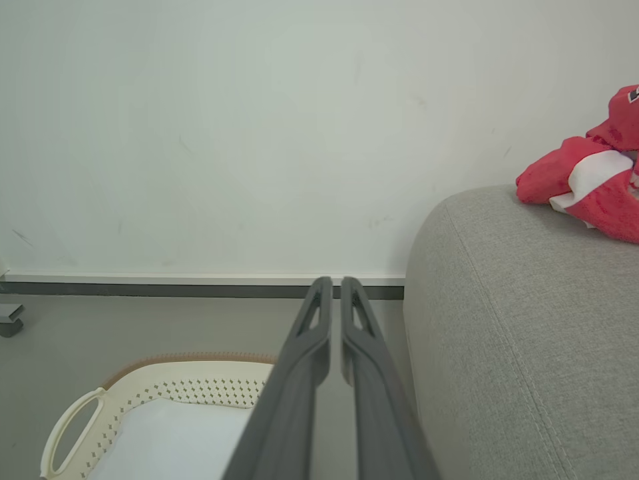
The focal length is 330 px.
How much farther away does the point at (297, 271) sit than the point at (110, 98)? (Unit: cm) Approx. 15.6 centimetres
Figure out whether the point at (511, 177) or the point at (400, 303) is nearer the camera. The point at (511, 177)
Give the depth of the point at (499, 20) relative to the camera. (Unit: cm) Approx. 47.1 centimetres
farther from camera: the point at (496, 167) than the point at (576, 386)? Write 1 for yes and 0 for no. 1
Determine the distance from the point at (110, 98) to the point at (496, 167). (Unit: cm) Approx. 70.2 centimetres
If you measured straight from the point at (576, 386) to the point at (297, 271) with a ruler, what would you get? (Unit: cm) Approx. 60.7 centimetres
The point at (499, 20) from the point at (511, 177), distance? (Unit: cm) Approx. 25.3 centimetres
